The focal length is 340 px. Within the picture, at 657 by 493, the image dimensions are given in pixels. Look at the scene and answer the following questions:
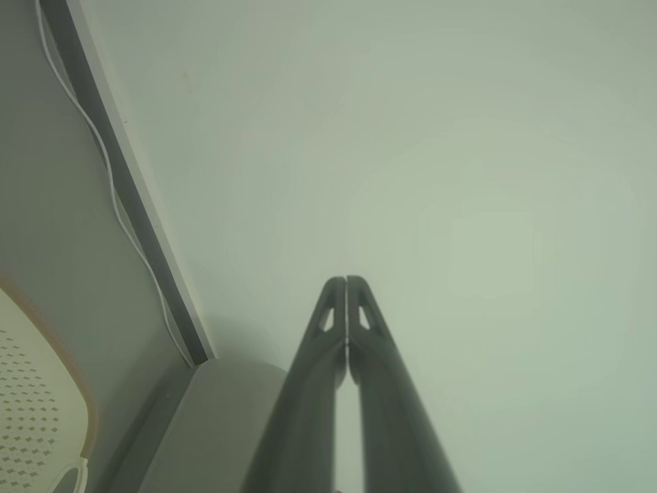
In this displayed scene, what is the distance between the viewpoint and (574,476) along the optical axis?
3.342 ft

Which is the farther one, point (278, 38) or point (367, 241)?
point (367, 241)

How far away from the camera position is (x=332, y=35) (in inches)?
21.28

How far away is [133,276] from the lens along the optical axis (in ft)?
2.47

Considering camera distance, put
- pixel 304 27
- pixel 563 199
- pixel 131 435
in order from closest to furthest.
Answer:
pixel 304 27 < pixel 563 199 < pixel 131 435

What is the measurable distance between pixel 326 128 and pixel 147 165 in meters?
0.37

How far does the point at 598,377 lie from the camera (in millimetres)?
800

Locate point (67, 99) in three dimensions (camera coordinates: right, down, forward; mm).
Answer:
(-459, -259, 612)

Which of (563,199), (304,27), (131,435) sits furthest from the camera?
(131,435)

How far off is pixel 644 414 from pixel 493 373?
48.1cm

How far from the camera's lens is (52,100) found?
1.916 ft

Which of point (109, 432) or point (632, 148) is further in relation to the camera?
point (109, 432)

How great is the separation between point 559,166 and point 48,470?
88.5 cm

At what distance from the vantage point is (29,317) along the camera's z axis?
36.4 centimetres

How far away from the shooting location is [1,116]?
0.50 meters

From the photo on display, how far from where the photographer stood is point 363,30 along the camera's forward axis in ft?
1.74

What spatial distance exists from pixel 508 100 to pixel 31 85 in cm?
77.5

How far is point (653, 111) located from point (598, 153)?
0.10m

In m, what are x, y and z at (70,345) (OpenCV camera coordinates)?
(-0.437, 0.169, 0.579)

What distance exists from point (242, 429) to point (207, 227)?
41.9 centimetres

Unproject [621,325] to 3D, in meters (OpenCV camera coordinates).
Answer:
(0.697, 0.187, 0.717)

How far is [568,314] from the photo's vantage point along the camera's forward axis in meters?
0.73

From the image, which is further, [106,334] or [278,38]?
[106,334]
